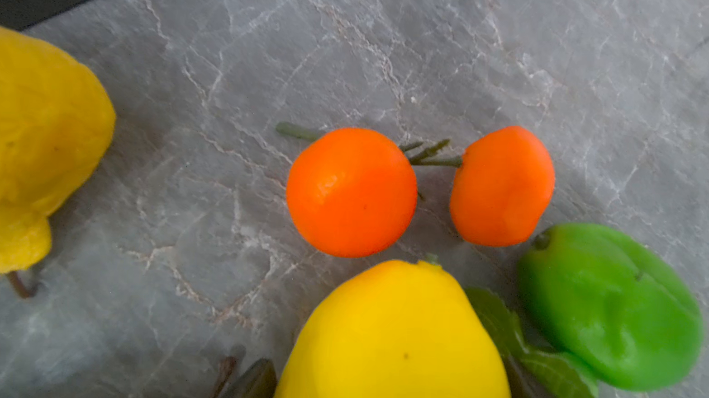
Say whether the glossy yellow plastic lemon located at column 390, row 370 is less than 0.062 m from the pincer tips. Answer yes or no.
Yes.
